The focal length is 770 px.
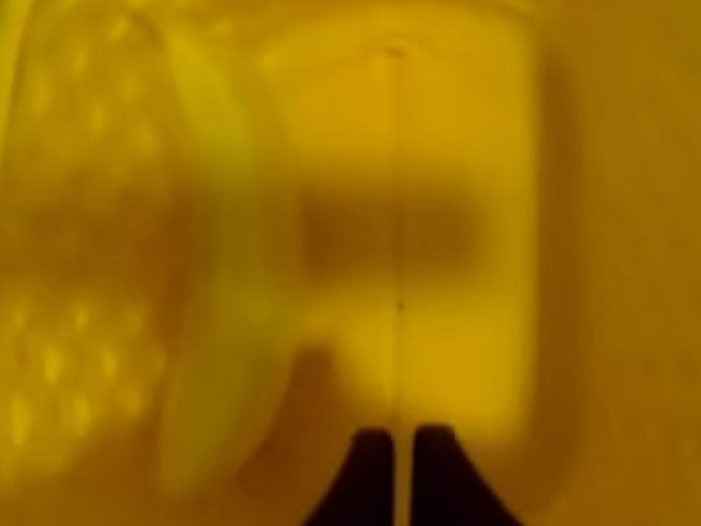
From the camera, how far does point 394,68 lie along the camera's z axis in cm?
26.7

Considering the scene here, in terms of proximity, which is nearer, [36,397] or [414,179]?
[36,397]

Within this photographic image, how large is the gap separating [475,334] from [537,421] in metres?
0.035

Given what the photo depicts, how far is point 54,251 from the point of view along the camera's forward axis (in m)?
0.217

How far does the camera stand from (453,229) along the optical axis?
0.846 feet

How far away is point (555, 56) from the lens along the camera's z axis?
246 mm

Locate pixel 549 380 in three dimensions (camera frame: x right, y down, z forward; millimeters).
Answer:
(65, 38, 243)

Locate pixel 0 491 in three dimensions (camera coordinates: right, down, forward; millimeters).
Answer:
(-92, 58, 180)

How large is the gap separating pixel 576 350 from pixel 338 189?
0.097m

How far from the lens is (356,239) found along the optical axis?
263 millimetres

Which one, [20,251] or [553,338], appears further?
[553,338]

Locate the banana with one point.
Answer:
[223,270]

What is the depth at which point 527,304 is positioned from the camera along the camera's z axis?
0.819ft

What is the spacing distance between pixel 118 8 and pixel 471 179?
0.130 meters

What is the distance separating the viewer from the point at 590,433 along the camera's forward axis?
23.0cm

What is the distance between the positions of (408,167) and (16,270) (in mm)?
133

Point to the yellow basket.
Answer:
(660, 290)

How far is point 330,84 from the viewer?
0.269 metres

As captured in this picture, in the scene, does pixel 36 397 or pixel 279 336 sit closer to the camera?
pixel 36 397
